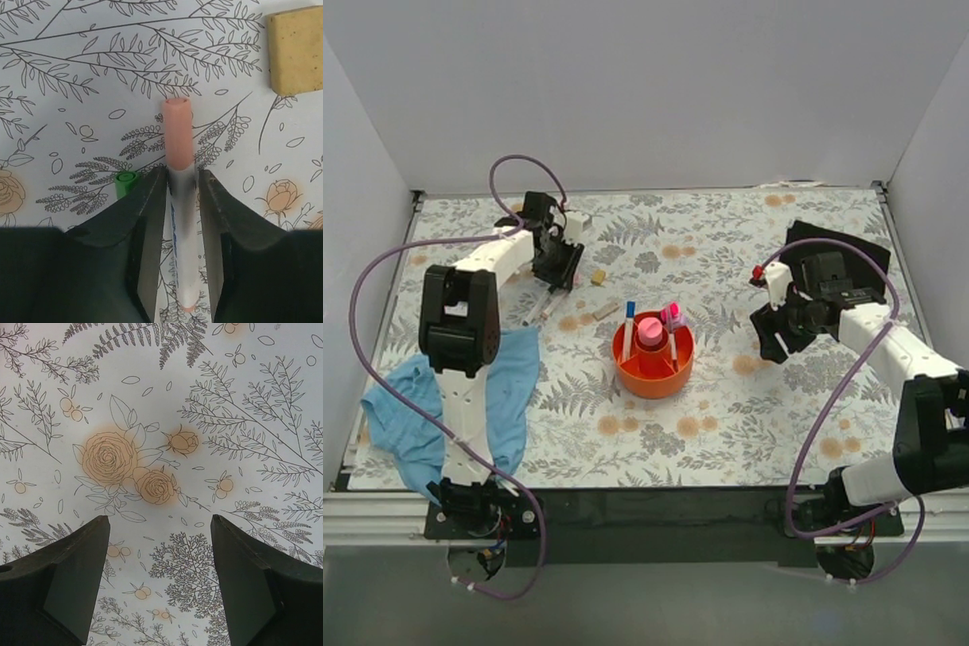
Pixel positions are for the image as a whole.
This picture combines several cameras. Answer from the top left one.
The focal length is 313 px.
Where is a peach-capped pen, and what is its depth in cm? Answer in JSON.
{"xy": [177, 135], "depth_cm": 13.5}
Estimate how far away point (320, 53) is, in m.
0.121
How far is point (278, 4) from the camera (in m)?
0.125
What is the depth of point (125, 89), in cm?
13.5
